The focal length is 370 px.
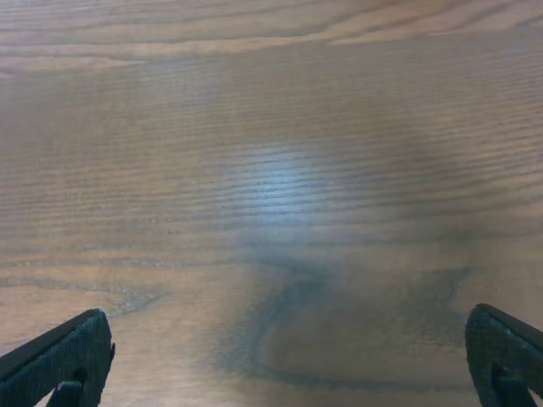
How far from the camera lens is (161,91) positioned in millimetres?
263

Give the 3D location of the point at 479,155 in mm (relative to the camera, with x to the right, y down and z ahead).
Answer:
(124, -29, 215)

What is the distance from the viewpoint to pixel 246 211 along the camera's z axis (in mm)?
211

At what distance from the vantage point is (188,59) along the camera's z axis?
0.28 metres

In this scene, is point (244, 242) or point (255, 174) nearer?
point (244, 242)

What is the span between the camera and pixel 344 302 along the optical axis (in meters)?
0.18

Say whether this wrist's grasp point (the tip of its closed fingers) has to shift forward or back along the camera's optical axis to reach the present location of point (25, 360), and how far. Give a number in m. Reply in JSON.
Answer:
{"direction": "back", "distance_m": 0.024}

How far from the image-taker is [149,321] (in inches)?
7.29

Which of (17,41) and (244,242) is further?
(17,41)

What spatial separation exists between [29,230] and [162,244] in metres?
0.08

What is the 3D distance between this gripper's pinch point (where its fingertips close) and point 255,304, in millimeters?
92

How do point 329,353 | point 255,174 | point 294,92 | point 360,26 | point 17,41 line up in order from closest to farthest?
point 329,353 < point 255,174 < point 294,92 < point 360,26 < point 17,41

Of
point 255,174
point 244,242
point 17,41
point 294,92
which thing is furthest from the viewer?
point 17,41

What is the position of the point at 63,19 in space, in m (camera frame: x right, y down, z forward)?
(-0.177, -0.157, 0.314)

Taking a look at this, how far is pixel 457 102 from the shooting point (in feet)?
0.77

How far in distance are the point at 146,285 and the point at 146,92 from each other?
0.467 ft

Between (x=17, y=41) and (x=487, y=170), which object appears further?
(x=17, y=41)

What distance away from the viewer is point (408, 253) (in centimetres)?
19.0

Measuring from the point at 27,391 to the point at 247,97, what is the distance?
214 mm

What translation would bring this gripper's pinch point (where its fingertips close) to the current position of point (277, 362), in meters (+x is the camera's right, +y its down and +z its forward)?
(0.001, 0.040, 0.076)

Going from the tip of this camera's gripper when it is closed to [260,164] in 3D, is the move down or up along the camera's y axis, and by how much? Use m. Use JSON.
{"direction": "up", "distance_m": 0.058}

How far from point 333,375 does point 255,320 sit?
4.4 centimetres

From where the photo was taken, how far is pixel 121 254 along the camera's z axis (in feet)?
0.67

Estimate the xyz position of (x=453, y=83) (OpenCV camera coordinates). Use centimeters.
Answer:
(12.3, -8.2, 24.4)

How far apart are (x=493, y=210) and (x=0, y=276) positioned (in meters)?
0.27

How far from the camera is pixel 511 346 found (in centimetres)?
7.2

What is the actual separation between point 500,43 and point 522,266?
17.0 centimetres
